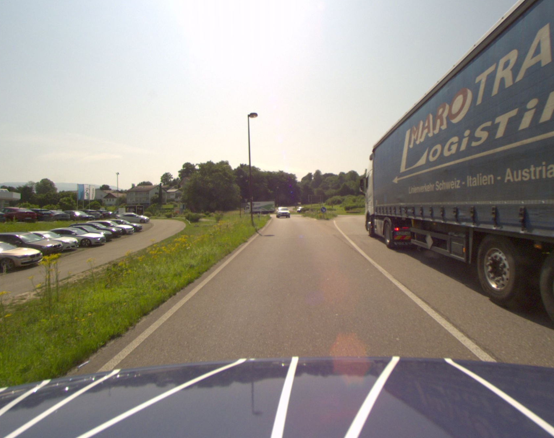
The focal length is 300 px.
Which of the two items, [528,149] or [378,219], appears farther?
[378,219]

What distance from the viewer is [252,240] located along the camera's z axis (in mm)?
14861

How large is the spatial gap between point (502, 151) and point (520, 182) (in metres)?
0.58

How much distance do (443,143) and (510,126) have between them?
6.32ft

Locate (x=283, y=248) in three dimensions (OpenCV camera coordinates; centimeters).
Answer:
(28, 113, 1154)

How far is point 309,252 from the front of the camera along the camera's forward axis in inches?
405

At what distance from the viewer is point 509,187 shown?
11.9 feet

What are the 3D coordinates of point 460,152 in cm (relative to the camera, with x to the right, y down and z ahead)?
(315, -114, 485)

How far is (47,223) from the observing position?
31.6 meters

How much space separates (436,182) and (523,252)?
105 inches

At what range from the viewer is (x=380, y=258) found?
350 inches

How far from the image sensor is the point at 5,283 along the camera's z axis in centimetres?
1549

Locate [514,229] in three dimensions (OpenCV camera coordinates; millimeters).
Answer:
(2998, 139, 3554)

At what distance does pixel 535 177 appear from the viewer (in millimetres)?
3167

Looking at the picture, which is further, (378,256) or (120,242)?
(120,242)

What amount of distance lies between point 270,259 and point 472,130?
257 inches

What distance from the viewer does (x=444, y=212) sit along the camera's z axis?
5486 millimetres

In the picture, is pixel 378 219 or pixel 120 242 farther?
pixel 120 242

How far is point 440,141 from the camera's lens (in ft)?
18.4

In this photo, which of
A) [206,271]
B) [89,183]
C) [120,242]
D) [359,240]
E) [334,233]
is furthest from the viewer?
[89,183]

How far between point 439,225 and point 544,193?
2.74 metres

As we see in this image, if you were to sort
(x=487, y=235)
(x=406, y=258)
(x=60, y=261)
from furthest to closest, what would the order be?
1. (x=60, y=261)
2. (x=406, y=258)
3. (x=487, y=235)

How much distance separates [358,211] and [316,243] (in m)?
50.4
